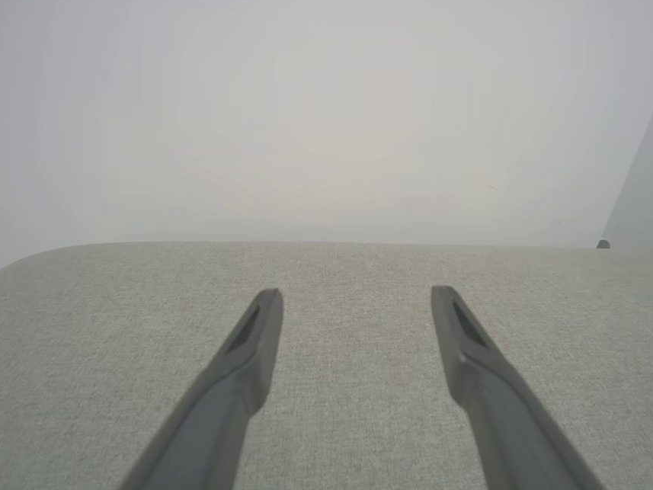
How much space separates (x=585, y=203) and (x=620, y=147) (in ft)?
0.368

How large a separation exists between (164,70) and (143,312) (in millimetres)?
368

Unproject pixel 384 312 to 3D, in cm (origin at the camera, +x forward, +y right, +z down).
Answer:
(32.6, 5.1, 5.9)

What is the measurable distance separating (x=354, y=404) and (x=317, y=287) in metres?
0.136

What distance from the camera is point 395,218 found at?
66.1 cm

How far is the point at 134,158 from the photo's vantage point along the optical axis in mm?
596

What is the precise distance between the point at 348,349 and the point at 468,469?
0.373ft

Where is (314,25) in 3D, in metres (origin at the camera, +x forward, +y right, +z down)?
(0.507, -0.017, -0.303)

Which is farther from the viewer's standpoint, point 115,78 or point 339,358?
point 115,78

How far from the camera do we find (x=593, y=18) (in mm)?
501

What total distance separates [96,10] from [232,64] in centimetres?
17.9

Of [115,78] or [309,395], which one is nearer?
[309,395]

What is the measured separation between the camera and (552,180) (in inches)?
24.79

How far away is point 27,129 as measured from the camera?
1.867 feet

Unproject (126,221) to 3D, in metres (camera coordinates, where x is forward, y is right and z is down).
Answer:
(0.649, -0.331, -0.040)

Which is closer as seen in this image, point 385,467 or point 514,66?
point 385,467

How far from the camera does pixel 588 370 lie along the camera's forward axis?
10.27 inches

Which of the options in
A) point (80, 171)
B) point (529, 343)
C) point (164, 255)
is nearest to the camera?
point (529, 343)

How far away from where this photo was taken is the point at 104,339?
1.023ft

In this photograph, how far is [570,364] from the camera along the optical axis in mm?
266

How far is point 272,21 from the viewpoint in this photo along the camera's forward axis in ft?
1.654

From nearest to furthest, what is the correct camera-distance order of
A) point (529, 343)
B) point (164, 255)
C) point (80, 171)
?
point (529, 343) → point (164, 255) → point (80, 171)

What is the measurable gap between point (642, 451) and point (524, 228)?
0.529 m
